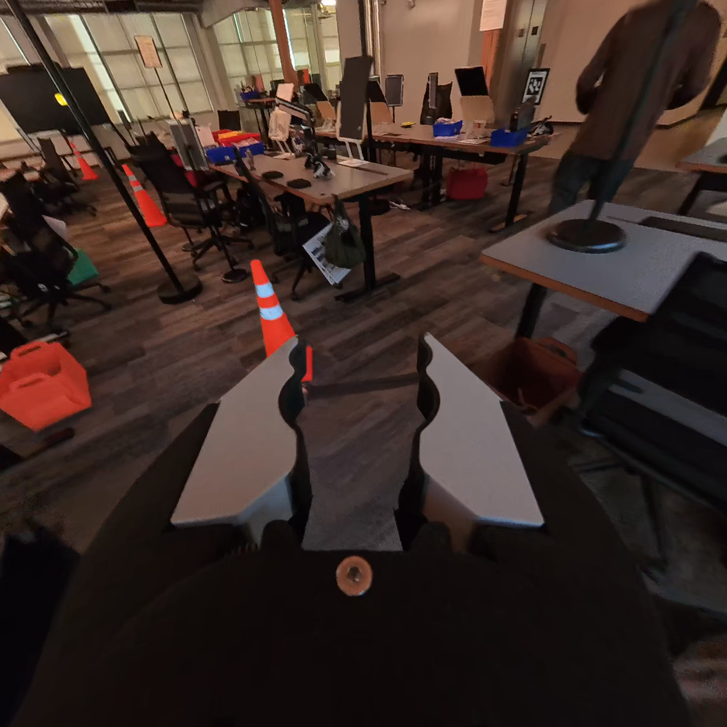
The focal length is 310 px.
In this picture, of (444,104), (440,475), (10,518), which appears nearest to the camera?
(440,475)

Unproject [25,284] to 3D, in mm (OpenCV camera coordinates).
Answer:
(-2807, -656, 2536)

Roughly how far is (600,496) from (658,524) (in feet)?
0.65

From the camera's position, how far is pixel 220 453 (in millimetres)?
76

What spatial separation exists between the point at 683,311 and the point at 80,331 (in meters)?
3.48

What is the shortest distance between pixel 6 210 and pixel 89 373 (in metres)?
1.50

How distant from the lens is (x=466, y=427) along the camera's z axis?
0.08 m

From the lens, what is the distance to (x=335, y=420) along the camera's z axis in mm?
1613

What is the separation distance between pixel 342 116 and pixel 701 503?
9.356 ft

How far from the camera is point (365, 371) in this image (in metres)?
1.86

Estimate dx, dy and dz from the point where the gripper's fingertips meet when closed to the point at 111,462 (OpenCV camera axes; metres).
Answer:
(-1.281, 0.517, 1.401)

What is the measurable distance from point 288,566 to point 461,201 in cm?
450.3

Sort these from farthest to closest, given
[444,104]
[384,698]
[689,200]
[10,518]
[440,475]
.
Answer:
[444,104] > [689,200] > [10,518] > [440,475] > [384,698]

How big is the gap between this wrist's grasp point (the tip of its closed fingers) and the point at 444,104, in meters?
4.99

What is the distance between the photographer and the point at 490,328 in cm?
205.5

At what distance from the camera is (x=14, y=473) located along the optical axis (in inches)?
61.00

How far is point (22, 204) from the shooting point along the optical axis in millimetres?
2163

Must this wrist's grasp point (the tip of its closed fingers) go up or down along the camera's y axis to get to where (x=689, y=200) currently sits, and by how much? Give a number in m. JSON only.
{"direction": "up", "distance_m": 1.103}

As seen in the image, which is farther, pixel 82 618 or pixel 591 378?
pixel 591 378

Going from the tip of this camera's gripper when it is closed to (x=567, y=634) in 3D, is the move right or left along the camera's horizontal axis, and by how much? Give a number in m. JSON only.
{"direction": "right", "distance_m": 0.030}

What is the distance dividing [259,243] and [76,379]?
2.25 metres

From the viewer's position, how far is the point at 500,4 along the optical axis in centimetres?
296.8

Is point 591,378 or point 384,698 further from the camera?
point 591,378

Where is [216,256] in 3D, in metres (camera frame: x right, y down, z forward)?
(-1.588, -1.155, 3.293)

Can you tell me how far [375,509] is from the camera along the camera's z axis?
127.1cm

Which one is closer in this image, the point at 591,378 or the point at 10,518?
the point at 591,378

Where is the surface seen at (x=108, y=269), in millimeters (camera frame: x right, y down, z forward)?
(-2762, -1015, 3303)
